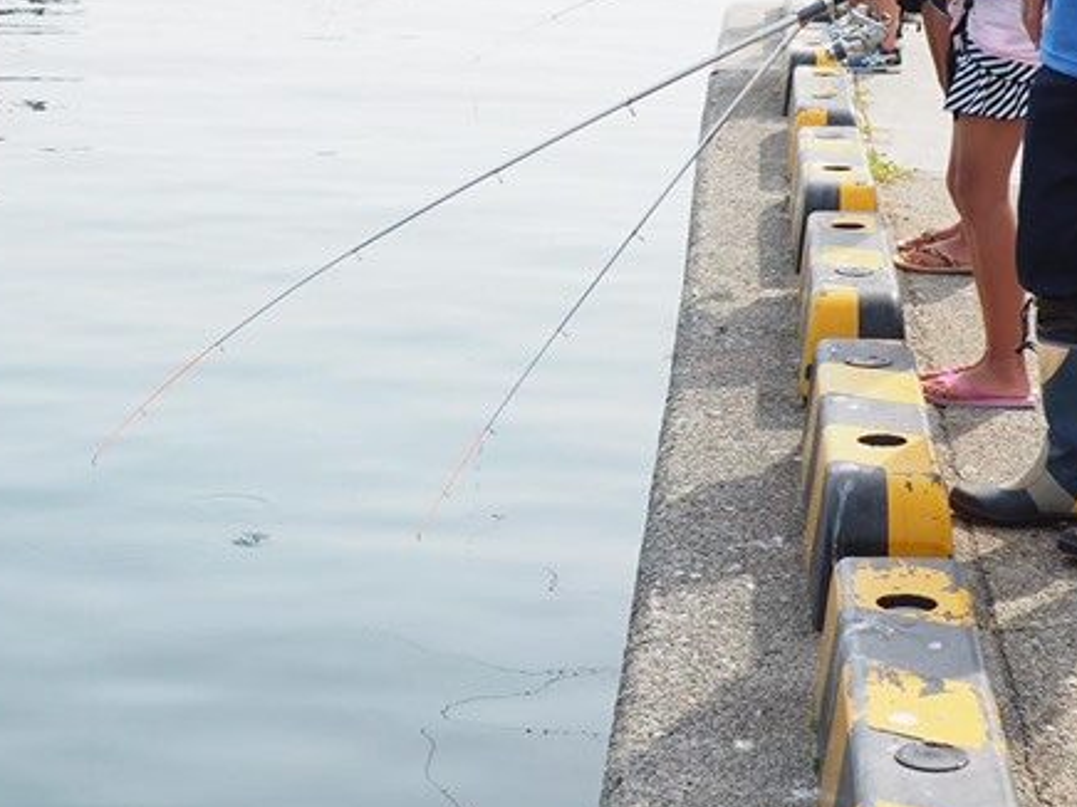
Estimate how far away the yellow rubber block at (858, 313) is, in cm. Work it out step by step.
Endpoints: (889, 263), (803, 393)
Real size ~ 36.5 cm
Apparent size = sqrt((889 - 803)**2 + (393 - 263)**2) = 156 px
Focal length ~ 2220 px
Depth = focal length * real size / apparent size = 2220 * 36.5 / 156 = 519.4 cm
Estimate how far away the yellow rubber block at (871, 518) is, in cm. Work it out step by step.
Endpoints: (822, 432), (820, 625)
Real size ~ 34.2 cm
Apparent size = sqrt((822 - 820)**2 + (625 - 432)**2) = 193 px
Depth = focal length * real size / apparent size = 2220 * 34.2 / 193 = 393.4 cm
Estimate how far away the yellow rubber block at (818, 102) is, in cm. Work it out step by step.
Endpoints: (786, 103), (856, 103)
Real size ~ 25.3 cm
Apparent size = 856 - 786 = 70 px
Depth = focal length * real size / apparent size = 2220 * 25.3 / 70 = 802.4 cm
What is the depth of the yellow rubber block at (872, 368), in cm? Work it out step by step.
Endpoints: (812, 374), (918, 373)
Real size ~ 22.2 cm
Apparent size = sqrt((918 - 812)**2 + (374 - 373)**2) = 106 px
Depth = focal length * real size / apparent size = 2220 * 22.2 / 106 = 464.9 cm
